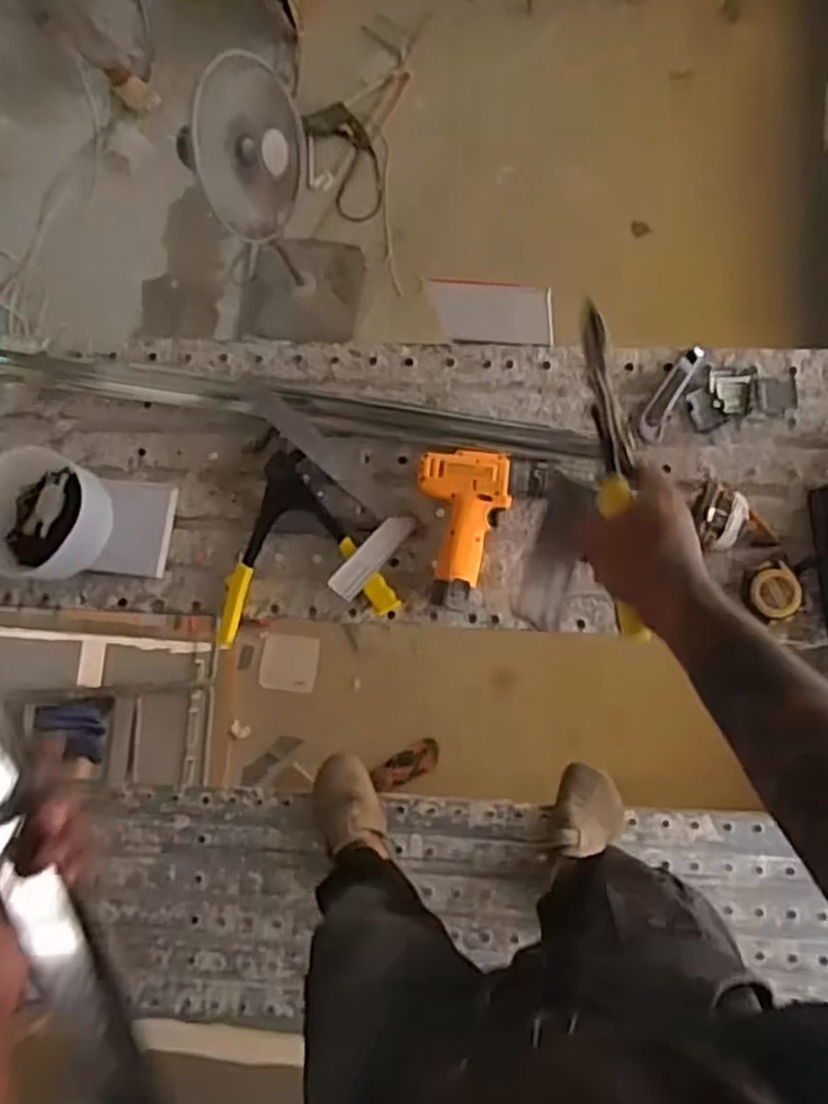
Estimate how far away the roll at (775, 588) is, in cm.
92.8
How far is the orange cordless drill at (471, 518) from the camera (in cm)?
96.6
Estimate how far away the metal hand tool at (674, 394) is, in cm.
100.1
